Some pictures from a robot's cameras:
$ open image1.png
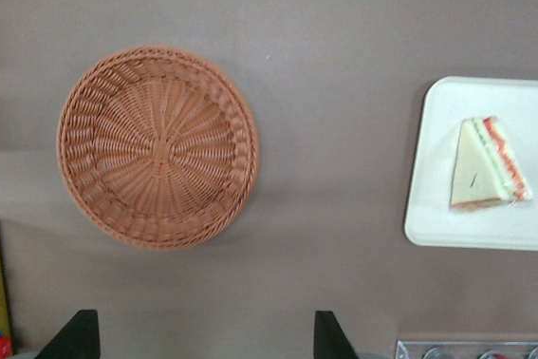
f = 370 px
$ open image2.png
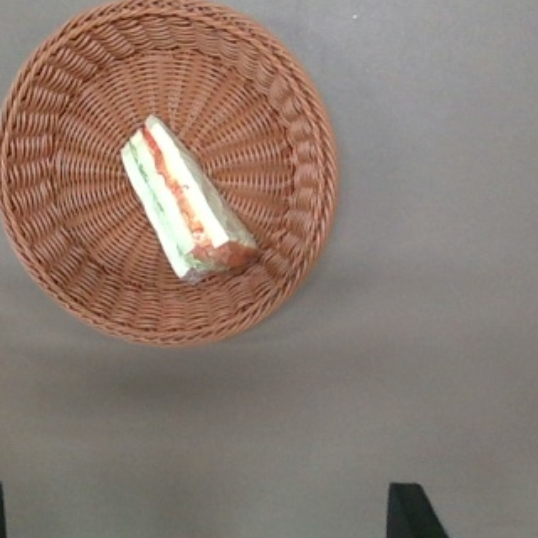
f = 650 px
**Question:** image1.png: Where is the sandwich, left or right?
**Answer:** right

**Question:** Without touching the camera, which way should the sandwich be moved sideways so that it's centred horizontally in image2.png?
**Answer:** right

